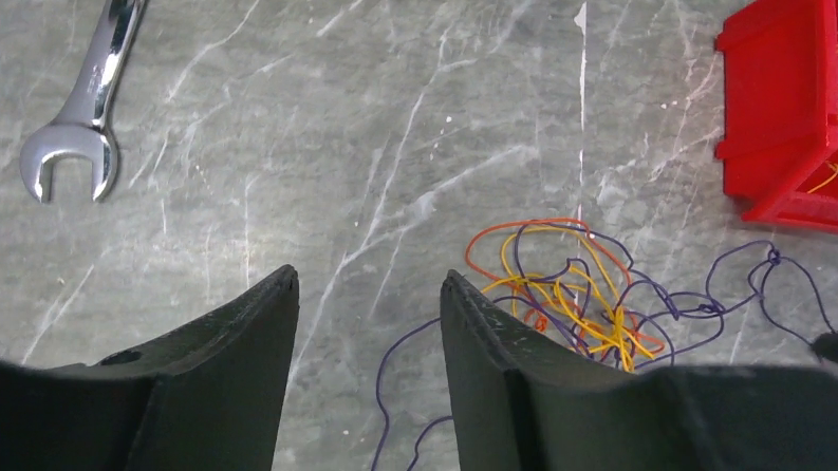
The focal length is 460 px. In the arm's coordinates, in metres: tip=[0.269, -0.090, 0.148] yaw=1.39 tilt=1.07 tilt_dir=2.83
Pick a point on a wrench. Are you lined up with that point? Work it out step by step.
Wrench: pixel (77, 135)
Going straight down, the gripper lands at: (329, 287)
Error right in the image ≈ -0.145 m
Error up in the image ≈ 0.083 m
Image right, in the arm's axes = (cos(yaw), sin(yaw)) = (cos(1.39), sin(1.39)) = (0.180, 0.984)
Image up, in the arm's axes = (-sin(yaw), cos(yaw)) = (-0.984, 0.180)
Move = error right × image right + error up × image up = -0.145 × (0.180, 0.984) + 0.083 × (-0.984, 0.180) = (-0.108, -0.128) m
Target = tip + move = (0.269, -0.090) + (-0.108, -0.128) = (0.161, -0.218) m
Length of the move = √((-0.108)² + (-0.128)²) = 0.167 m
Lined up (within 0.02 m)? 0.167 ≥ 0.02, so no
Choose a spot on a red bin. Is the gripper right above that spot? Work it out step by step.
Red bin: pixel (777, 40)
Going straight down, the gripper lands at: (329, 287)
Error right in the image ≈ 0.300 m
Error up in the image ≈ 0.173 m
Image right, in the arm's axes = (cos(yaw), sin(yaw)) = (cos(1.39), sin(1.39)) = (0.180, 0.984)
Image up, in the arm's axes = (-sin(yaw), cos(yaw)) = (-0.984, 0.180)
Move = error right × image right + error up × image up = 0.300 × (0.180, 0.984) + 0.173 × (-0.984, 0.180) = (-0.116, 0.326) m
Target = tip + move = (0.269, -0.090) + (-0.116, 0.326) = (0.153, 0.236) m
Length of the move = √((-0.116)² + 0.326²) = 0.346 m
Lined up (within 0.02 m)? 0.346 ≥ 0.02, so no
